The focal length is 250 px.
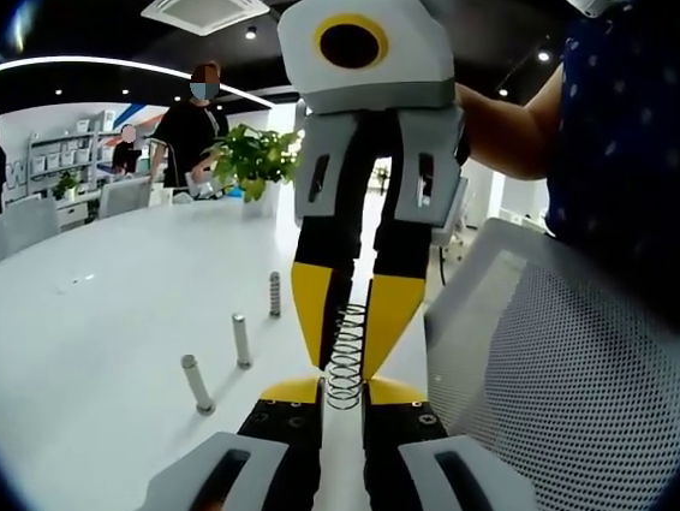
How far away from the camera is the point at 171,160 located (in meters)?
1.243

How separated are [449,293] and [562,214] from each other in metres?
0.189

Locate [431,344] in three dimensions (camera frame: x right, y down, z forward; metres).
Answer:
(0.115, 0.112, 0.291)

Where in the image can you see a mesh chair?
(568, 368)

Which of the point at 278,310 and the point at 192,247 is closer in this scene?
the point at 278,310

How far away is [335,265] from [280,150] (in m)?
0.752

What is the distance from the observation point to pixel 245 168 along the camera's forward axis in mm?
735

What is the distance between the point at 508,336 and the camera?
7.57 inches

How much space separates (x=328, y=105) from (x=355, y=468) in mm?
230

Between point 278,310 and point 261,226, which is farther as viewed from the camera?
point 261,226

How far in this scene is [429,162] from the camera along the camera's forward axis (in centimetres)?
10.4

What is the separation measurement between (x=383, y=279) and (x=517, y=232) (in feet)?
0.781

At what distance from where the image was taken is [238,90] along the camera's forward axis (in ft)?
14.354

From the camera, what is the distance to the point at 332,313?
0.364 ft

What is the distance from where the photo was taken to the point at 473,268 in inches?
11.72

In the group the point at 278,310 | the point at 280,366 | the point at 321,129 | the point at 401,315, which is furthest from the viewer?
the point at 278,310

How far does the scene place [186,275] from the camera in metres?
0.386

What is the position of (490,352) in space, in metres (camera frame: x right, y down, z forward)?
(0.146, 0.095, 0.202)
